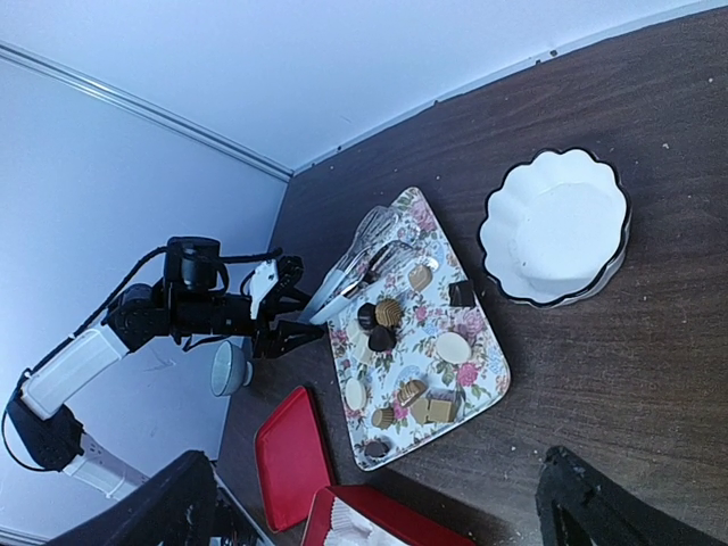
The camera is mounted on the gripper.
Imagine wiping the image blank with a sideways stroke beginning at the right border. Does the floral tray located at <479, 381> vanish ahead of the centre point?
=> Yes.
If the floral tray located at <479, 381> were shoved to the right across the picture, would it head toward the middle or the edge?
=> The edge.
